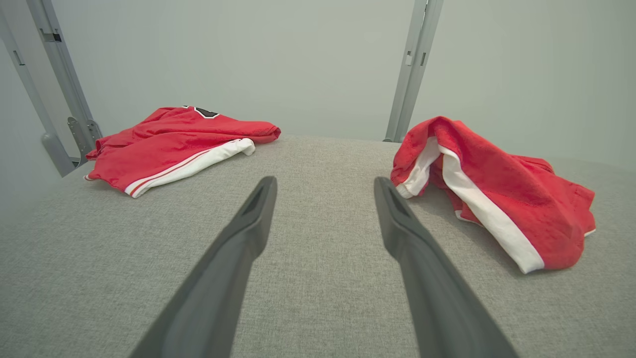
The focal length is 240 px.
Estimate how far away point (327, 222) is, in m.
0.26
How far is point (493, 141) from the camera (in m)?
0.80
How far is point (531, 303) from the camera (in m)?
0.20
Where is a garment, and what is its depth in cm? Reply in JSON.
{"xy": [509, 194], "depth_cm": 23.4}
